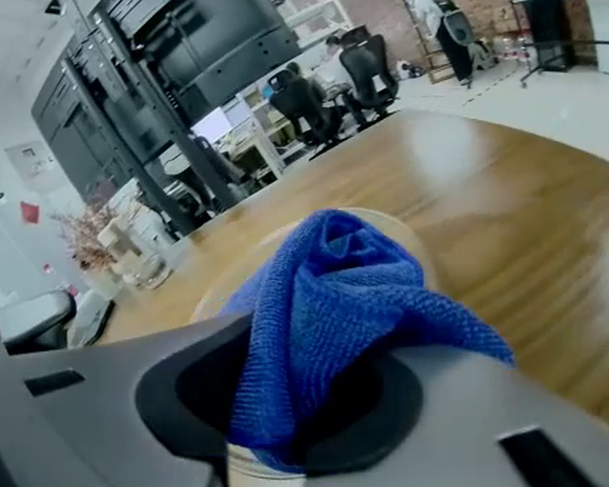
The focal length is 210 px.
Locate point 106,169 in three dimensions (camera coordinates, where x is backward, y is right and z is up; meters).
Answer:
(-0.655, -0.827, 0.279)

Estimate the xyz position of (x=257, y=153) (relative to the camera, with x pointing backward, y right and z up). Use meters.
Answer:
(-2.222, -0.524, 0.996)

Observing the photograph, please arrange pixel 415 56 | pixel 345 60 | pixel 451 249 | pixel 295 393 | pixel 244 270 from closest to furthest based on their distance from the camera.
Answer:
pixel 295 393 < pixel 451 249 < pixel 244 270 < pixel 345 60 < pixel 415 56

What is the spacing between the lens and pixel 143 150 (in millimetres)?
614

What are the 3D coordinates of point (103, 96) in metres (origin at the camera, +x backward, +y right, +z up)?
(-0.460, -0.708, 0.487)

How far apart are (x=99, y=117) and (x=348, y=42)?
210.9 cm

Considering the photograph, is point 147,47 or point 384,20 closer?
point 147,47

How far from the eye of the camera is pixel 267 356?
8.6 centimetres

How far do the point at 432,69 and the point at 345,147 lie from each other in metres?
3.868

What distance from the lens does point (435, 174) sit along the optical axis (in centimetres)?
22.0

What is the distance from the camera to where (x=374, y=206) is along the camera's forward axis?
0.794 ft

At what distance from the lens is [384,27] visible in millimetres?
2458

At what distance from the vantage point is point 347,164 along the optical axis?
1.167ft

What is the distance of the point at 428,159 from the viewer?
0.805ft

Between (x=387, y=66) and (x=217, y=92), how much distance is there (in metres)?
1.946

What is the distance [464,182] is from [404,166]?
0.090 meters

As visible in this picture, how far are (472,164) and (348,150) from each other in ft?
0.802

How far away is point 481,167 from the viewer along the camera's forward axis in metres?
0.187

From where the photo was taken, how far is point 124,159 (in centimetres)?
53.6

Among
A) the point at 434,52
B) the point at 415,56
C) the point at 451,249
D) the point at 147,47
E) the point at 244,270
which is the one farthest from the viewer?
the point at 415,56

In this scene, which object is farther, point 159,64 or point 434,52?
point 434,52

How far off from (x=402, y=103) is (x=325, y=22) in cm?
162.9
